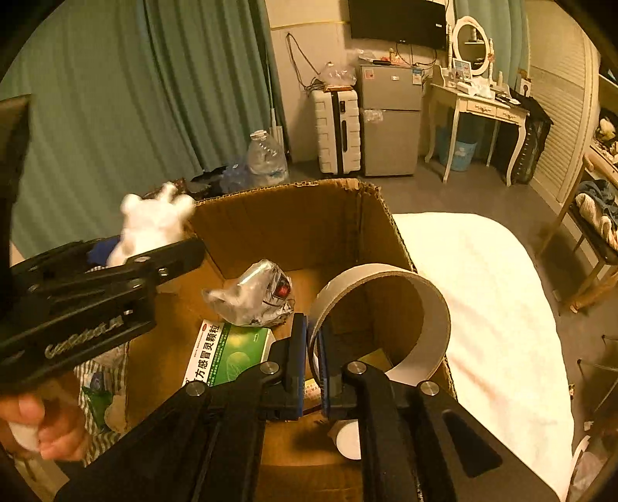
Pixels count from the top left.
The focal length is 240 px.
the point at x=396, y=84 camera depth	105.4 centimetres
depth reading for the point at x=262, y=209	24.7 centimetres
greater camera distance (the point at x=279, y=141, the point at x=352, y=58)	the point at x=279, y=141
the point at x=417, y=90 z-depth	106.9 centimetres
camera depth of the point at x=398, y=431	4.7 centimetres
